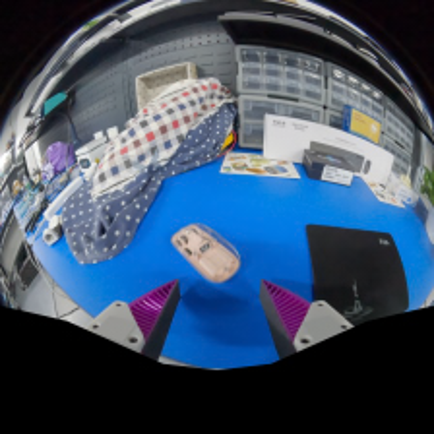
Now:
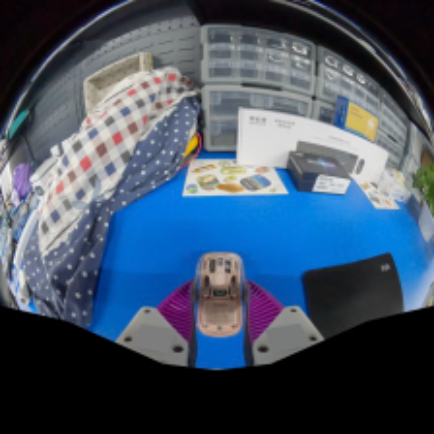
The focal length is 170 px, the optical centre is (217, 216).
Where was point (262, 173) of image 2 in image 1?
[282, 164]
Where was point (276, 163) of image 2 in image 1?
[293, 158]
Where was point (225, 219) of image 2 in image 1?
[250, 188]
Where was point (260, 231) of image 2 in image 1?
[275, 197]
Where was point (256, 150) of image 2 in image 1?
[278, 146]
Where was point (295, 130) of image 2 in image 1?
[308, 132]
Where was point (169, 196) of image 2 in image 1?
[209, 173]
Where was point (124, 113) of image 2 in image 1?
[181, 107]
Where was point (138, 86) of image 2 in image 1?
[190, 89]
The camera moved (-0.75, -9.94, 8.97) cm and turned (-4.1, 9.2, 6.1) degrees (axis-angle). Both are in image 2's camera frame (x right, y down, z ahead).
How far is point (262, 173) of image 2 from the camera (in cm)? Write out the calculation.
Same point in image 1: (282, 164)
Lens distortion: too large to triangulate
Estimated depth ≈ 38.0 cm
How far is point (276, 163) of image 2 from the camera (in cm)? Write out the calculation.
Same point in image 1: (293, 158)
Lens distortion: too large to triangulate
Estimated depth ≈ 39.2 cm
